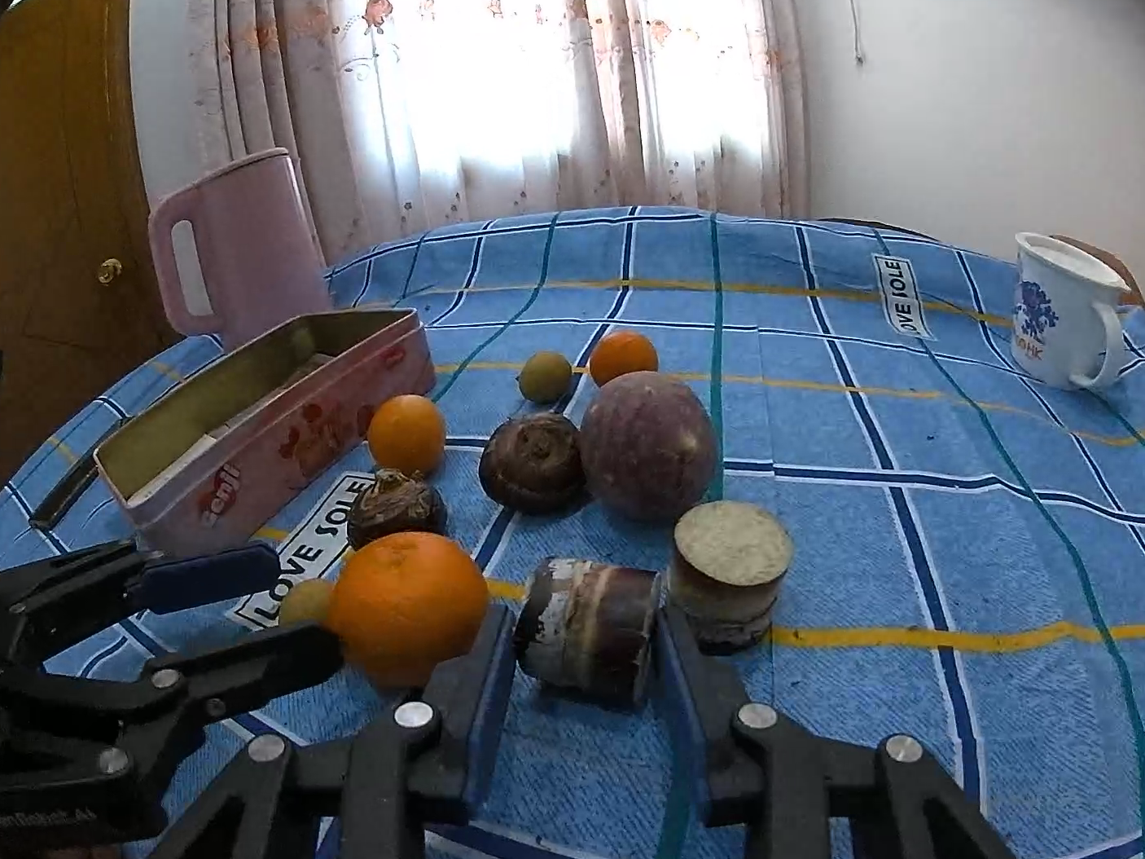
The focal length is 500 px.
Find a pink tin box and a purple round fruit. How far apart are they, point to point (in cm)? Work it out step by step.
Pink tin box: at (205, 468), depth ≈ 17.3 cm
Purple round fruit: at (648, 449), depth ≈ 15.2 cm
Difference in the image plane ≈ 18.3 cm
Depth difference = 17.3 - 15.2 = 2.1 cm
Distance = √(difference in the image plane² + depth difference²) = √(18.3² + 2.1²) = 18.4 cm
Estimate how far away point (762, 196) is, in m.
1.767
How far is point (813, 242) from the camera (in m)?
0.348
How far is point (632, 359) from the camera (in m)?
0.238
